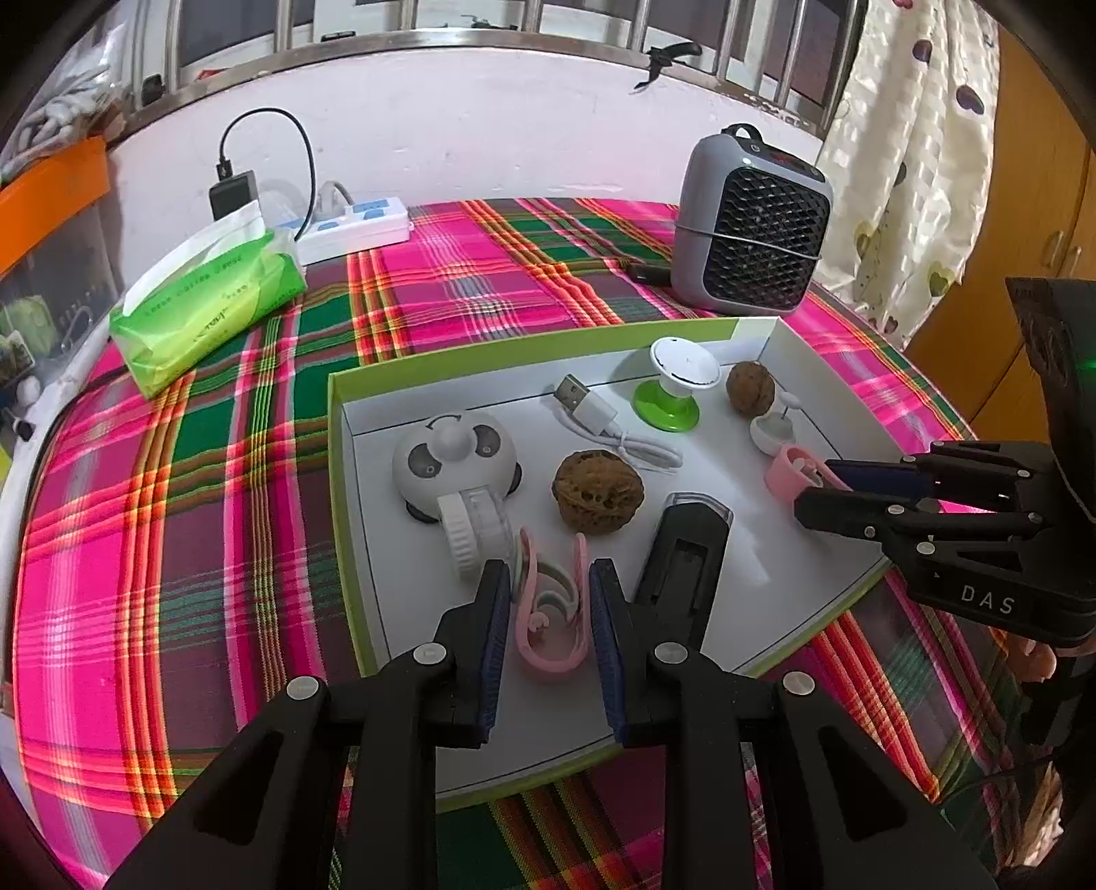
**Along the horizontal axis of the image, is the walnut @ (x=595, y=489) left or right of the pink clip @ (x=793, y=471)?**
Left

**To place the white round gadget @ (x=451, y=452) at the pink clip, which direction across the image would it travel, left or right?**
Right

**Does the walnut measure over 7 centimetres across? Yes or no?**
No

